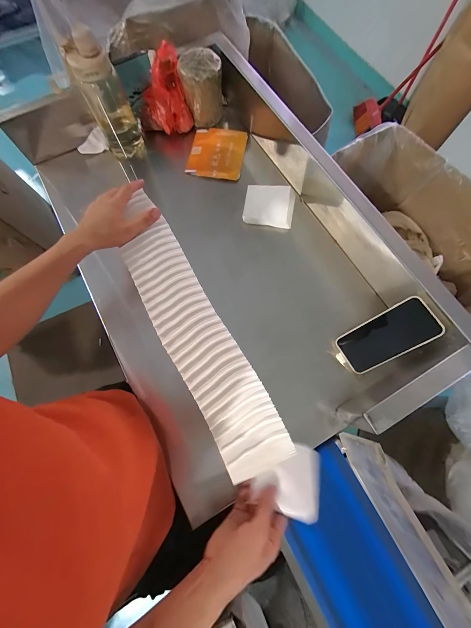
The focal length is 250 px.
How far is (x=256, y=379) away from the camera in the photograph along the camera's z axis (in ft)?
1.217

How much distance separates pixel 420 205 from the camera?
2.732ft

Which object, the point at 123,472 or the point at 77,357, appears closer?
the point at 123,472

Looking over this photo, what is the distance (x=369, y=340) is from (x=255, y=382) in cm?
72.0

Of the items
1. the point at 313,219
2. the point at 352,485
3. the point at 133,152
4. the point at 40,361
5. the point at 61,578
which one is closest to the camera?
the point at 61,578

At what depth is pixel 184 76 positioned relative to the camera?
0.523m

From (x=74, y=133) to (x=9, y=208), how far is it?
655mm

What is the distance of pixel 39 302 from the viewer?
0.376 m

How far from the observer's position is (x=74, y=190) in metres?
0.643

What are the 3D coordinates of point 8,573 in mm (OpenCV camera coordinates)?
(-141, 161, 157)

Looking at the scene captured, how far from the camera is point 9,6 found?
1484 millimetres

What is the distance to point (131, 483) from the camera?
0.917 feet

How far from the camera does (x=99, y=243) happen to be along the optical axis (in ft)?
1.301

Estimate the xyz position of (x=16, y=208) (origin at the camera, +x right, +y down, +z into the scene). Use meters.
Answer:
(-0.909, -0.440, 1.047)

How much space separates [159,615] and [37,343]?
56.13 inches

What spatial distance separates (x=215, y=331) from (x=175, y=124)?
1.735ft

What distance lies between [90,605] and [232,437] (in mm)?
197

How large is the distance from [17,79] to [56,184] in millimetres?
1891

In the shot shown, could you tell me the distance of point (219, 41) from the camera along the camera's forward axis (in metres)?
0.569

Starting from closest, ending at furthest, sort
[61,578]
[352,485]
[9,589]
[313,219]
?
1. [9,589]
2. [61,578]
3. [352,485]
4. [313,219]

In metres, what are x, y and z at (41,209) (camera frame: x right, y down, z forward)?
(-0.915, -0.492, 1.187)

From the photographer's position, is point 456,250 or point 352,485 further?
point 456,250
